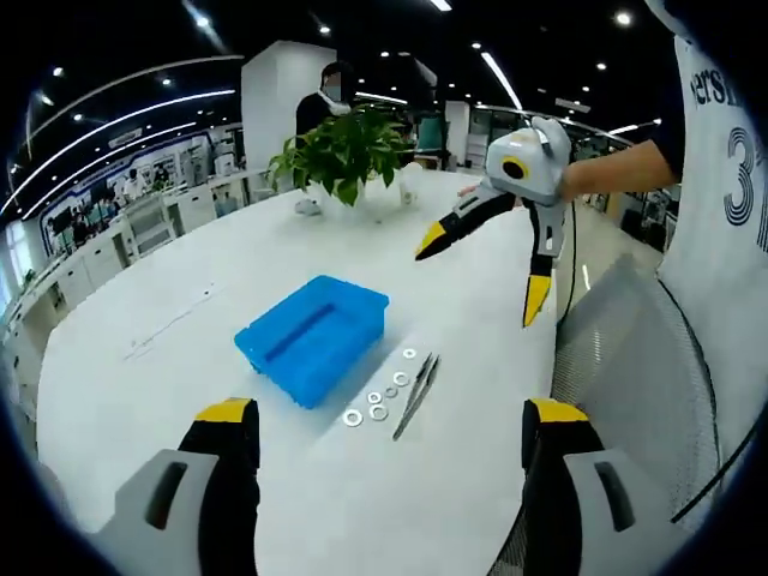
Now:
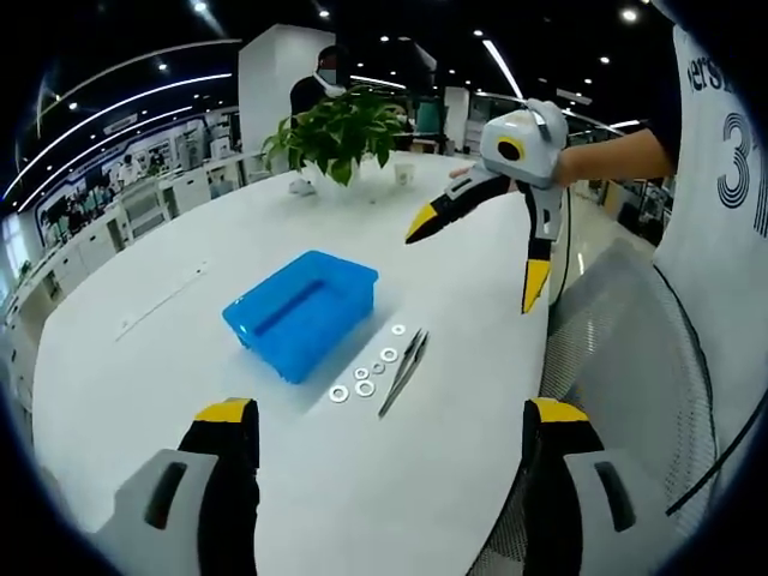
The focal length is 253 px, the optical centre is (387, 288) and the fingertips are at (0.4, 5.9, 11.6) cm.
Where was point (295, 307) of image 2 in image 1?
[307, 332]
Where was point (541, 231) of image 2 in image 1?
[544, 247]
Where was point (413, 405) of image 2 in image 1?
[425, 428]
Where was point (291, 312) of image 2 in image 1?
[302, 337]
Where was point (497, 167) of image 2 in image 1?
[503, 185]
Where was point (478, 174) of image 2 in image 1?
[484, 192]
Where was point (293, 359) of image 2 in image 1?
[306, 384]
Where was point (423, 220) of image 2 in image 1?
[431, 238]
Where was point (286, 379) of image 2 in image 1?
[299, 404]
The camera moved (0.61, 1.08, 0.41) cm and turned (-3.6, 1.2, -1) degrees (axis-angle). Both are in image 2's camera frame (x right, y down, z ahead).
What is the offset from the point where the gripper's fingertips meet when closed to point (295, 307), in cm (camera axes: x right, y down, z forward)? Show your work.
In image 1: (307, 332)
Lens distortion: small
Corrected for the turn = (307, 332) rotated by (3.6, -1.2, 1) degrees = (301, 315)
Disparity in y = 315 - 307 = 8 px, too small to triangulate
Depth by eye ≈ 33.2 cm
Right of the camera ≈ -12.7 cm
Down from the camera ≈ 2.6 cm
Offset = (right, down, depth) - fingertips = (-12.7, 2.6, 33.2) - (0.4, 5.9, 11.6) = (-13.1, -3.3, 21.6) cm
Would the fingertips close on that exact spot? no
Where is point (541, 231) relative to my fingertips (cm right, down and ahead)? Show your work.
In image 1: (544, 247)
Lens distortion: too large to triangulate
Depth by eye ≈ 20.0 cm
Right of the camera ≈ 14.3 cm
Down from the camera ≈ -5.4 cm
Offset = (right, down, depth) - fingertips = (14.3, -5.4, 20.0) - (0.4, 5.9, 11.6) = (13.9, -11.3, 8.4) cm
Would the fingertips close on that exact spot? no
